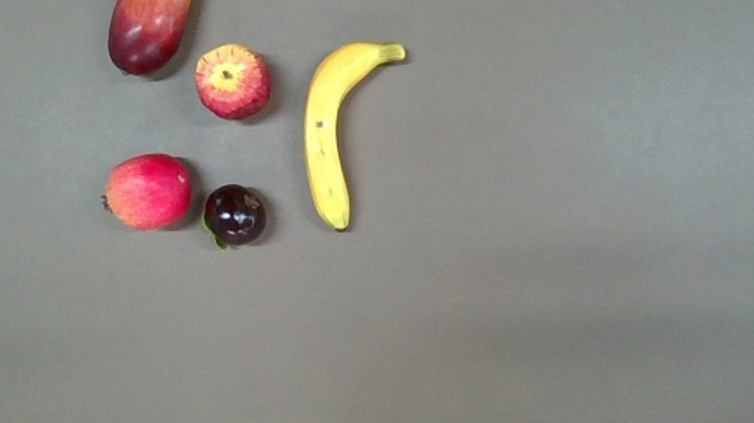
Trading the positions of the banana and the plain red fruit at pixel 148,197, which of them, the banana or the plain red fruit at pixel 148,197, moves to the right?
The plain red fruit.
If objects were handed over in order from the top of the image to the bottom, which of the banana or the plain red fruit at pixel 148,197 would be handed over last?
The plain red fruit.
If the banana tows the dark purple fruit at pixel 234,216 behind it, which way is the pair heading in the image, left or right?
Right.
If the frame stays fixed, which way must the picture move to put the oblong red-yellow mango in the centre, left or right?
Right.
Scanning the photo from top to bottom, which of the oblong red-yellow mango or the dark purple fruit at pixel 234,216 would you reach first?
The oblong red-yellow mango.
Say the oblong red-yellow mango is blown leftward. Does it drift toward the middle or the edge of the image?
The edge.
